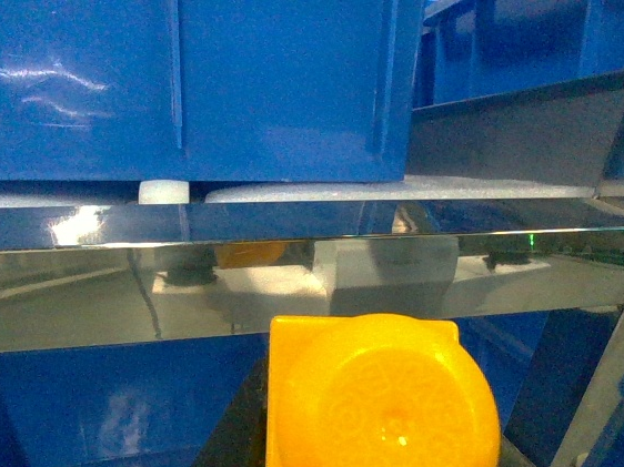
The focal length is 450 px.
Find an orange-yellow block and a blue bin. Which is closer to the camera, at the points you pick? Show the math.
Orange-yellow block: pixel (383, 437), depth ≈ 6.1 cm
Blue bin: pixel (56, 89), depth ≈ 19.3 cm
Depths: 6.1 < 19.3
Closer to the camera: orange-yellow block
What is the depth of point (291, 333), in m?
0.076
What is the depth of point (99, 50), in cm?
19.1
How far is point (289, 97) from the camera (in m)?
0.213
